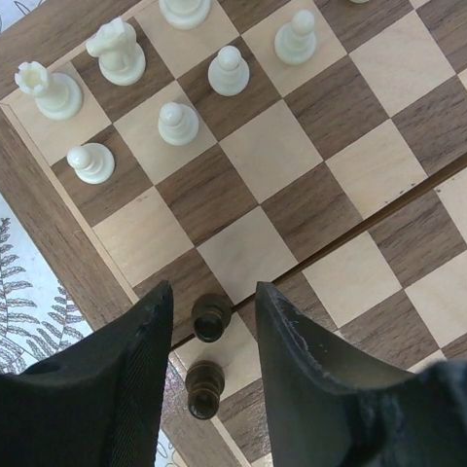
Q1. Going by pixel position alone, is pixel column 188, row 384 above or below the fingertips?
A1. Below.

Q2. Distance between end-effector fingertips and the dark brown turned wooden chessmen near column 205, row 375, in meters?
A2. Approx. 0.038 m.

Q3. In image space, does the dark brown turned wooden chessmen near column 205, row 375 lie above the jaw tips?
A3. No.

